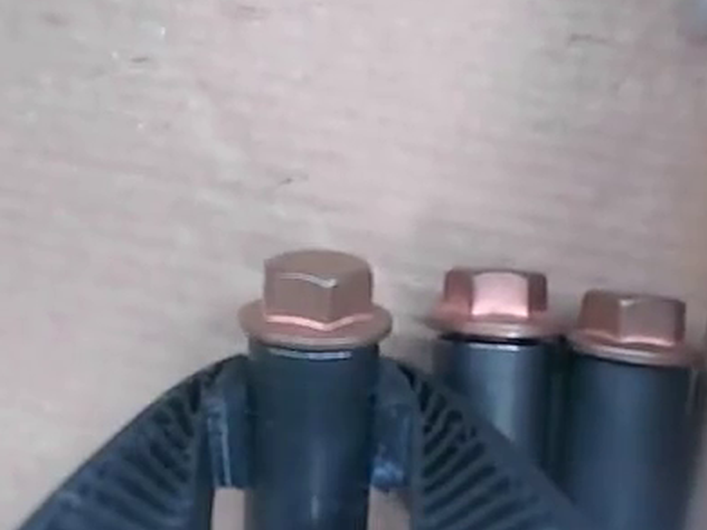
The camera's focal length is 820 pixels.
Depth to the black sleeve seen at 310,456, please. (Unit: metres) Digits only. 0.115
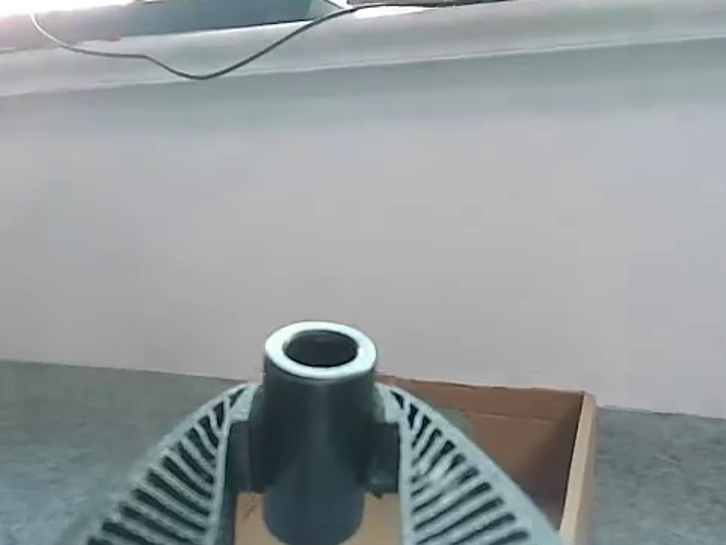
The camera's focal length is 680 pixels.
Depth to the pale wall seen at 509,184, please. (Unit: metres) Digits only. 0.435
